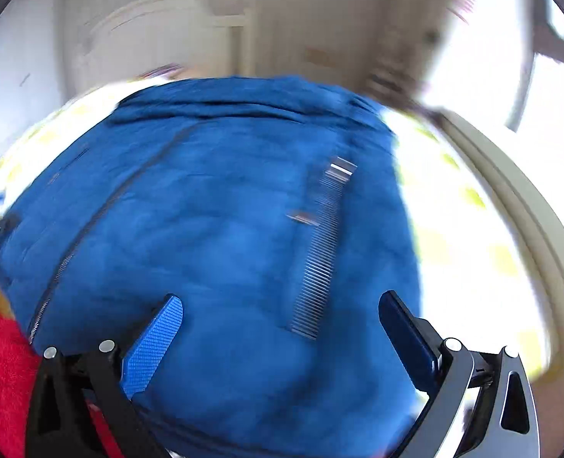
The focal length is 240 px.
Identify the one closer to the camera: the spot at (x=334, y=163) or the spot at (x=305, y=276).
Answer:
The spot at (x=305, y=276)
quick check: the spot at (x=214, y=346) or the spot at (x=97, y=119) closer to cam?
Answer:
The spot at (x=214, y=346)
Between the spot at (x=97, y=119) and the spot at (x=334, y=163), how far is it? Roughly is fine. Don't use digits.
Answer:
Five hundred fifty-one millimetres
